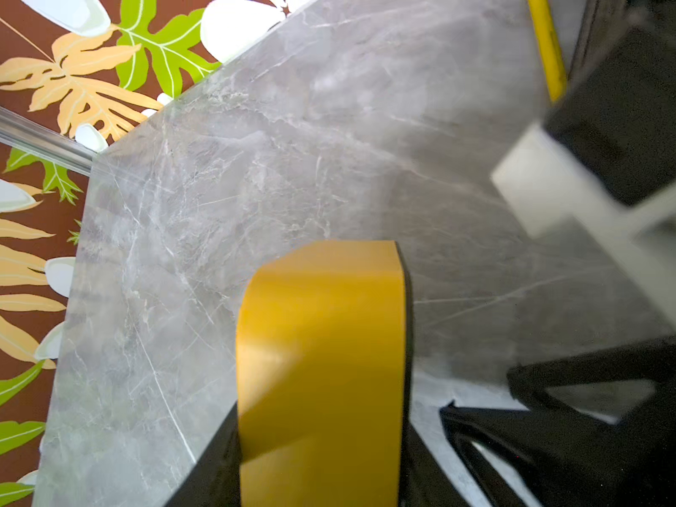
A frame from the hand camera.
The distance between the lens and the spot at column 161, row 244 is 33 cm.
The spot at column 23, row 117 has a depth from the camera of 43 cm.
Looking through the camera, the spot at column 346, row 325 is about 7 cm away.
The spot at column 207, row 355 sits 26 cm from the camera.
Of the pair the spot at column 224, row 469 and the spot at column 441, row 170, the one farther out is the spot at column 441, row 170.
